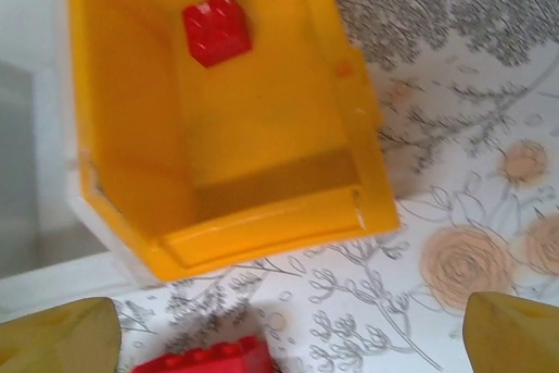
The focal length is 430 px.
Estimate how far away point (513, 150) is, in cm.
19.8
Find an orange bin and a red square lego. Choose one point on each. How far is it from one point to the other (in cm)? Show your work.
Orange bin: at (241, 159), depth ≈ 23.9 cm
Red square lego: at (214, 22), depth ≈ 23.9 cm
Offset in the image plane ≈ 7.9 cm
Depth offset = 23.9 - 23.9 = 0.0 cm
Distance = √(offset in the image plane² + depth offset²) = √(7.9² + 0.0²) = 7.9 cm
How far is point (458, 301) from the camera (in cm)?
19.3
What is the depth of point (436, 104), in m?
0.21
